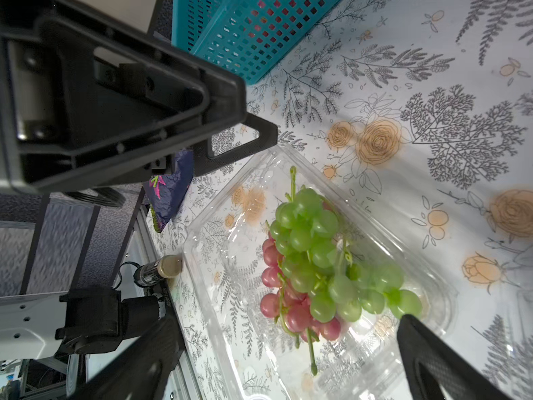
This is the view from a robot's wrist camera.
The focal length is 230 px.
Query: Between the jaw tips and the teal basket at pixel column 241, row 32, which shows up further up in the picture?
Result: In the picture, the teal basket at pixel column 241, row 32 appears further up.
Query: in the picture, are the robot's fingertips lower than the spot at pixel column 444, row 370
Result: No.
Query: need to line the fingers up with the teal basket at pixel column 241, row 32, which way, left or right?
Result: The teal basket at pixel column 241, row 32? left.
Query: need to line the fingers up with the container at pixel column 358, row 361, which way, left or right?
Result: The container at pixel column 358, row 361? right.
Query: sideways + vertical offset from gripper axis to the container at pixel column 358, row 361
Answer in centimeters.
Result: Go 6 centimeters to the right and 11 centimeters down.
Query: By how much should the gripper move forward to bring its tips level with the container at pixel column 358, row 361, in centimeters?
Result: That'd be 5 centimeters.
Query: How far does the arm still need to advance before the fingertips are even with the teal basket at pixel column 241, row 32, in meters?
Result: 0.25 meters in the pointing direction.
